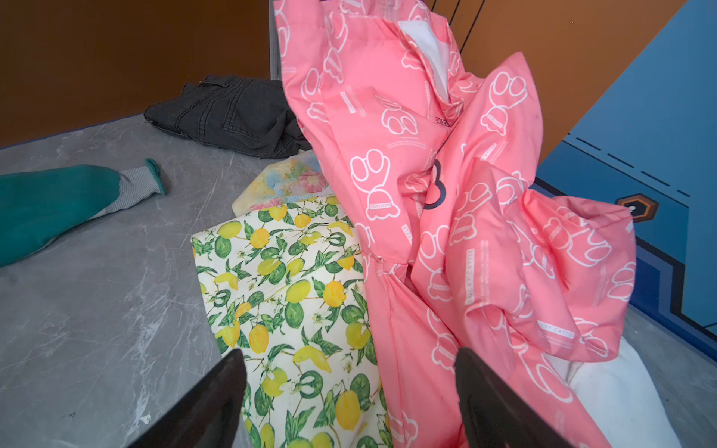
Q1. Which vertical edge of the frame is not the closest one to the cloth near (232, 112), left or right?
A1. Right

Q2. Suppose the pastel fabric near (499, 269) gets bumped rightward in the photo. Does that move it toward the centre?
A2. No

